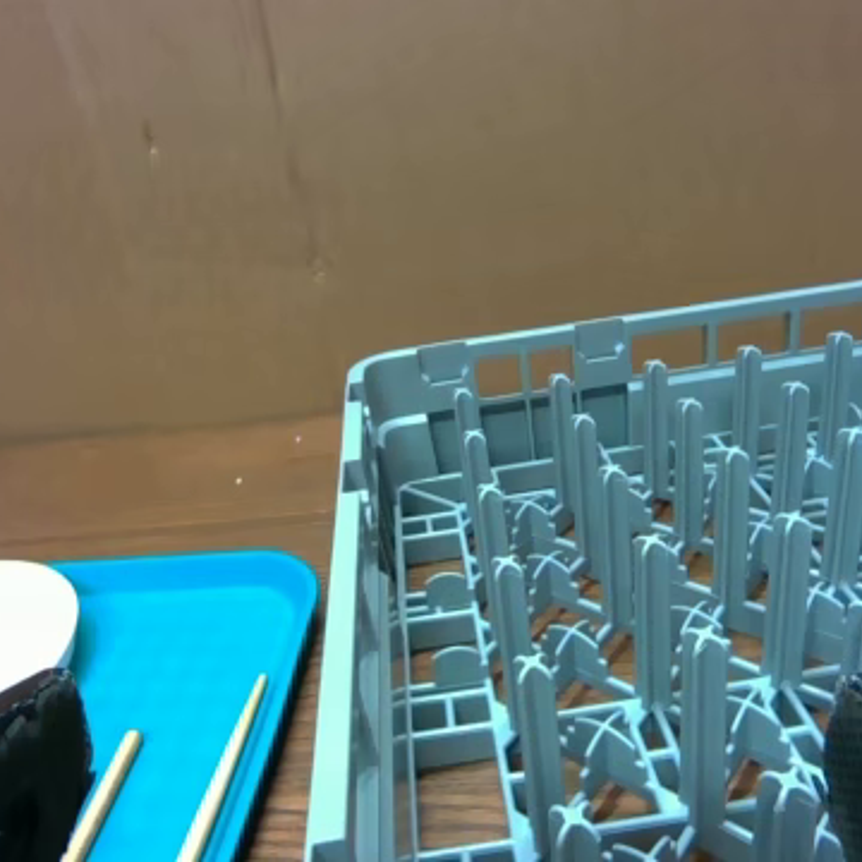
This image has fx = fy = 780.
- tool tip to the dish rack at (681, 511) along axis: 11.3 inches
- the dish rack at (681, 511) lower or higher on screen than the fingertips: higher
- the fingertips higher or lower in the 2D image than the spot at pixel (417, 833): higher
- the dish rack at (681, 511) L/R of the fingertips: right
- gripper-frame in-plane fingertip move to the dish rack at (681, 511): right: 4.7 inches; down: 5.5 inches
